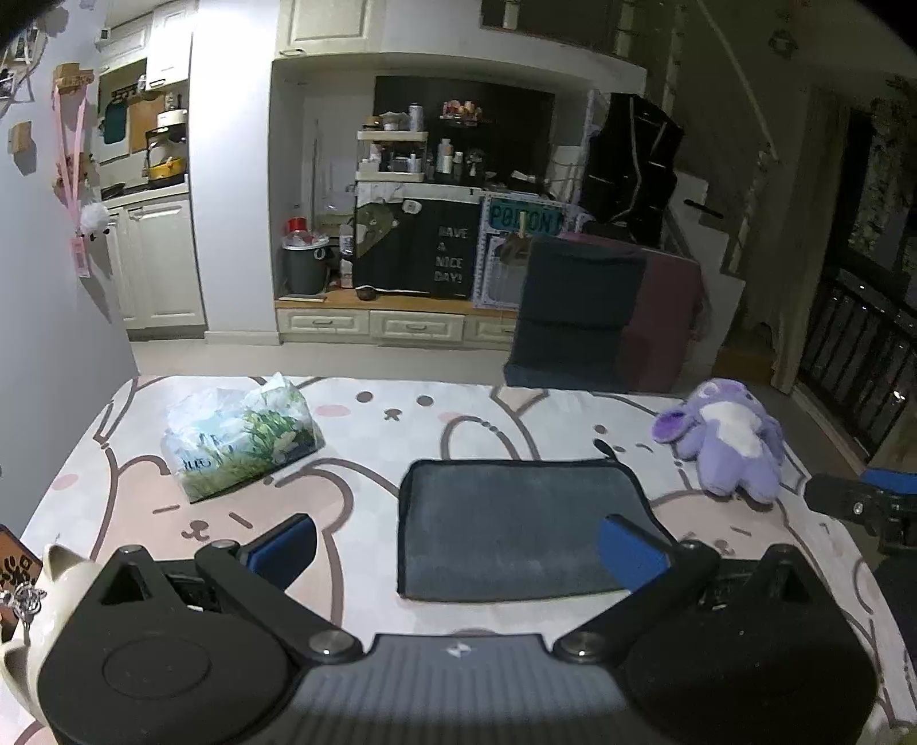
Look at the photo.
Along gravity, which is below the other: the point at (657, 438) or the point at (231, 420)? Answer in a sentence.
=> The point at (657, 438) is lower.
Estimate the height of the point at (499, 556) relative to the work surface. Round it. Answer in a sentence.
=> Its height is 2 centimetres.
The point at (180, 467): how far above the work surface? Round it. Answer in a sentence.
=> Its height is 5 centimetres.
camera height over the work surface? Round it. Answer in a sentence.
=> The camera is at 37 centimetres.
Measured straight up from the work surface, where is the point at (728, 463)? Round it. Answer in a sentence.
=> Its height is 5 centimetres.
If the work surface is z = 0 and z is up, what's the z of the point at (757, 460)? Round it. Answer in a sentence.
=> It's 6 centimetres up.
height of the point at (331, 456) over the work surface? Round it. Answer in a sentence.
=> It's 0 centimetres up.
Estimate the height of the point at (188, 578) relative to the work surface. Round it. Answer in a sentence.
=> It's 28 centimetres up.
